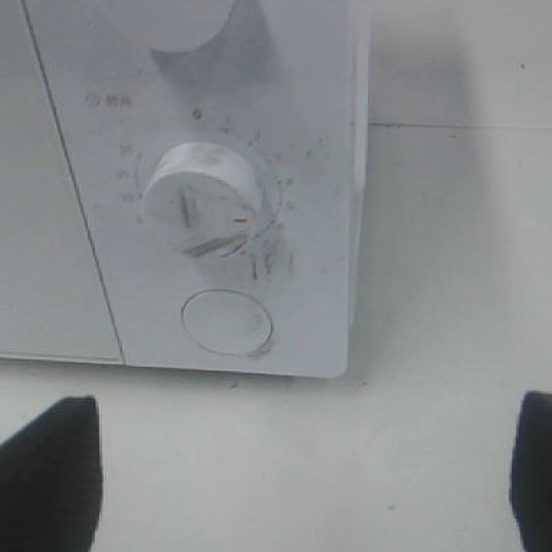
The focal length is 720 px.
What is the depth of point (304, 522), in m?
0.264
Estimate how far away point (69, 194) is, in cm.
24.9
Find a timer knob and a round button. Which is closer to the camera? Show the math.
Timer knob: at (206, 197), depth ≈ 22.1 cm
Round button: at (224, 319), depth ≈ 27.8 cm
Compare the depths: 22.1 < 27.8
Answer: timer knob
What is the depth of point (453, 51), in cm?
60.1
